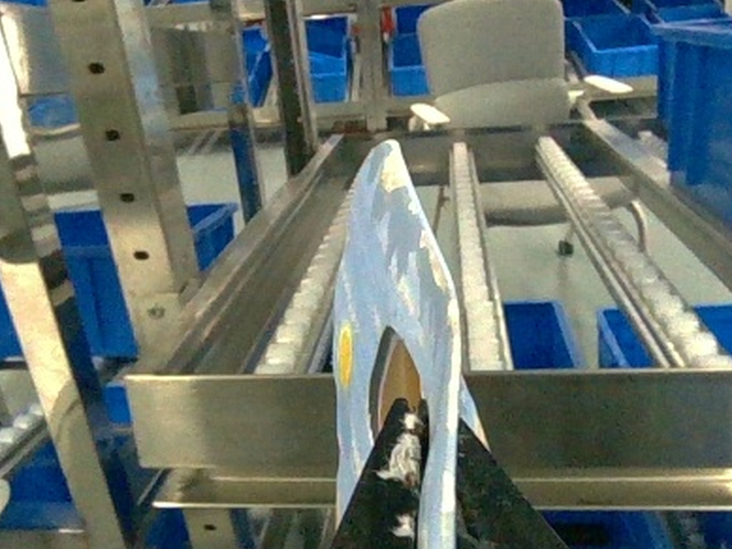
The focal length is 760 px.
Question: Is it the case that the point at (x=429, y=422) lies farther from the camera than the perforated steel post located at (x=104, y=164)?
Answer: No.

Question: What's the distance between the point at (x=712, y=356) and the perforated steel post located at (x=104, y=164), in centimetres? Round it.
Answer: The distance is about 47 centimetres.

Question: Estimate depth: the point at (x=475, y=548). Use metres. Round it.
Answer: Roughly 0.07 metres.

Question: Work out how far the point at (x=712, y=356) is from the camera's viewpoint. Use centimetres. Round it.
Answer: Its depth is about 54 centimetres.

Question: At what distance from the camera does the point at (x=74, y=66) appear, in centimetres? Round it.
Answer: The point at (x=74, y=66) sits about 54 centimetres away.

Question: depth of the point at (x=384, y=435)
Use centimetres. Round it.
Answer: It's about 9 centimetres away.

